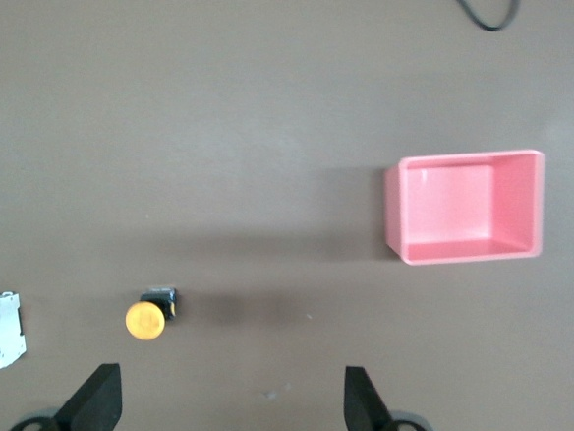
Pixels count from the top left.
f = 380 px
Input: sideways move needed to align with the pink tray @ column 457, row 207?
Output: Right by 248 millimetres
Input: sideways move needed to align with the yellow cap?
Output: Left by 105 millimetres
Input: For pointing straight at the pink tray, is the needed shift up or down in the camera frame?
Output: Up
